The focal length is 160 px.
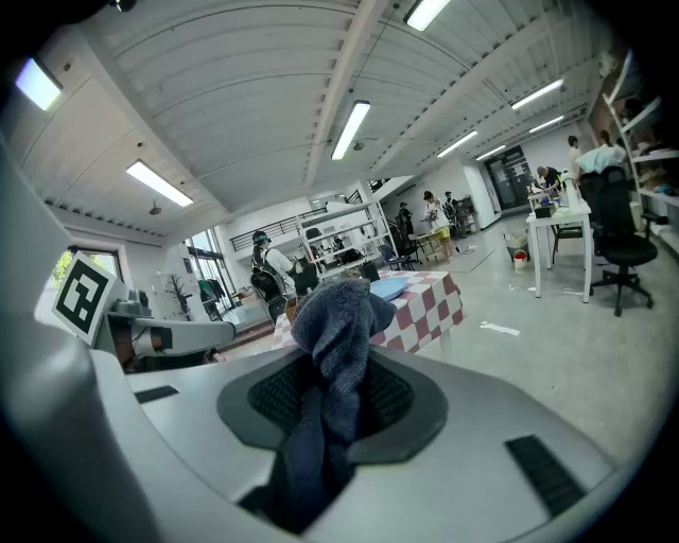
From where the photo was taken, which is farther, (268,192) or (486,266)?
(268,192)

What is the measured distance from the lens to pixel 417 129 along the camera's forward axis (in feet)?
7.686

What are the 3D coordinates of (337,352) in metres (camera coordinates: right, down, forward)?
(0.001, 0.048, 0.084)

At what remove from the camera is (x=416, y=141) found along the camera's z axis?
9.270ft

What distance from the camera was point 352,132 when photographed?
1.821 metres

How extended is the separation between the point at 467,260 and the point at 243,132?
4.232 m

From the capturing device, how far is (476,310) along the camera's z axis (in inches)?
54.37

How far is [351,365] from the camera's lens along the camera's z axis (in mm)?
84

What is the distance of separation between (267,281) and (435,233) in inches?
130.73

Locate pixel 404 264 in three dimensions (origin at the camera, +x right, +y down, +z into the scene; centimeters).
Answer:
(158.7, -7.2, 358.6)

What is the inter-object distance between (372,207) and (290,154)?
2.365 meters

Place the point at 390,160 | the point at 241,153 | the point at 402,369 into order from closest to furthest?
the point at 402,369
the point at 241,153
the point at 390,160

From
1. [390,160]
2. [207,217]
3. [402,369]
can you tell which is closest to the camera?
[402,369]

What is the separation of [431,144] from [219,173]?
15.221ft

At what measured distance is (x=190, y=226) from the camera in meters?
2.804

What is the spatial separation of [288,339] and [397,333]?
1.348 feet

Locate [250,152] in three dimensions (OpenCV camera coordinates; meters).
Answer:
(-1.303, -1.752, 1.948)

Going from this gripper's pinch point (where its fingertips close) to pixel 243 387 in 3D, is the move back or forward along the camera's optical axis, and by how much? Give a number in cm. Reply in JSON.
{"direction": "back", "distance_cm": 5.3}

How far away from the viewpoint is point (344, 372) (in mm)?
83

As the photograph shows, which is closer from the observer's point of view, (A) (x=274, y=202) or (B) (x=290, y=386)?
(B) (x=290, y=386)

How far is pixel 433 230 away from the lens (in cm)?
310.4

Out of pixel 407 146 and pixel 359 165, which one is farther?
pixel 359 165

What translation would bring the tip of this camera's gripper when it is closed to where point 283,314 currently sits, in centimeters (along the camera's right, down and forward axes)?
(-32.4, 23.9, 84.3)

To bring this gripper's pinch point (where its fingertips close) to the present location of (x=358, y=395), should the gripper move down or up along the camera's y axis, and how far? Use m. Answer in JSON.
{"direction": "down", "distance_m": 0.025}

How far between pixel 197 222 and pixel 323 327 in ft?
14.064

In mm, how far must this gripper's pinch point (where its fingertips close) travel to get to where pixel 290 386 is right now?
38

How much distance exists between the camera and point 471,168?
12.486 feet
